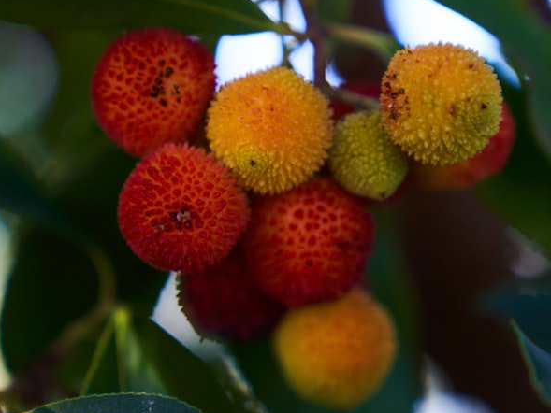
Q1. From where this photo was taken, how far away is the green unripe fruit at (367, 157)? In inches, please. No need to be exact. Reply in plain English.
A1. The green unripe fruit at (367, 157) lies at roughly 8 in from the camera.

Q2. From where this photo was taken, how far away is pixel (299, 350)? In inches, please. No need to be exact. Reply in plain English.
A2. Pixel (299, 350) lies at roughly 9 in from the camera.

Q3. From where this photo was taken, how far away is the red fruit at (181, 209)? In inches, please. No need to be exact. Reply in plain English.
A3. The red fruit at (181, 209) lies at roughly 8 in from the camera.

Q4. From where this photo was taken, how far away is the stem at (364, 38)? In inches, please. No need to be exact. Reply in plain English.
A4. The stem at (364, 38) lies at roughly 9 in from the camera.

